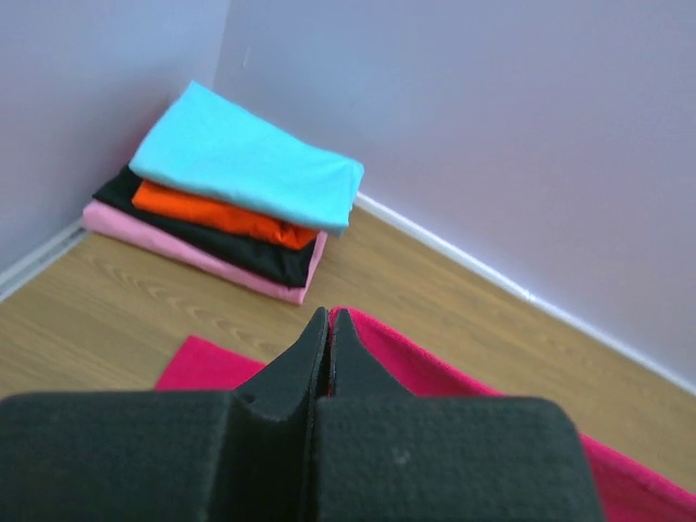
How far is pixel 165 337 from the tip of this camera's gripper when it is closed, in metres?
0.33

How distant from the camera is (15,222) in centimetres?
40.6

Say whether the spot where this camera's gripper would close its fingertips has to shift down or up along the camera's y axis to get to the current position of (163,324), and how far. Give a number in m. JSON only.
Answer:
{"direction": "down", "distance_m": 0.040}

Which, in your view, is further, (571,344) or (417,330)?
(571,344)

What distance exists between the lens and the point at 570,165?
0.59m

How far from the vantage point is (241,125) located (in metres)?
0.53

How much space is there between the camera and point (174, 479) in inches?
1.16

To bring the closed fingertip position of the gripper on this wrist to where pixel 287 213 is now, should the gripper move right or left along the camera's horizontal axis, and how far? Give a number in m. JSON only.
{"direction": "left", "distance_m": 0.061}

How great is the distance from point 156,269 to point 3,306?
13.5cm

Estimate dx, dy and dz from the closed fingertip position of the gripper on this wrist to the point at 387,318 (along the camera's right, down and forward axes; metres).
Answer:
(0.054, 0.049, 0.408)

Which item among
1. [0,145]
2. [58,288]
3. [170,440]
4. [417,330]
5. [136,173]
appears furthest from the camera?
[417,330]

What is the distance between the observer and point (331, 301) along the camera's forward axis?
535 millimetres

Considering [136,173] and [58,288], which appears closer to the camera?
[58,288]

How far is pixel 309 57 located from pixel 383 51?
11.0cm

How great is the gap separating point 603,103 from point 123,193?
23.15 inches

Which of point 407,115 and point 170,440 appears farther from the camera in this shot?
point 407,115

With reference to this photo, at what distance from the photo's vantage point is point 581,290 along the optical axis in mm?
708

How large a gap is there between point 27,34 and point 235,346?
1.046 feet

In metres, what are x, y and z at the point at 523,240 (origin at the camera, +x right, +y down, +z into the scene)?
(0.279, -0.041, 0.685)

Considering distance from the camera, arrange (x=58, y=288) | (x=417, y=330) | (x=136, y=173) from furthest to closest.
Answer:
(x=417, y=330)
(x=136, y=173)
(x=58, y=288)

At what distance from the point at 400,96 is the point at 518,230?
27.8 cm

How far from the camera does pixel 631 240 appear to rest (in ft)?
2.07

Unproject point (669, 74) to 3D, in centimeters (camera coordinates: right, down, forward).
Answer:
(37.6, -22.6, 49.8)

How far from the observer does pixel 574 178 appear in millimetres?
602

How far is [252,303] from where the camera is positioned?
48.7 cm

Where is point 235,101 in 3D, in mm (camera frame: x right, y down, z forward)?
(-188, -268, 690)

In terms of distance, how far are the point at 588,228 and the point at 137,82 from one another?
2.120ft
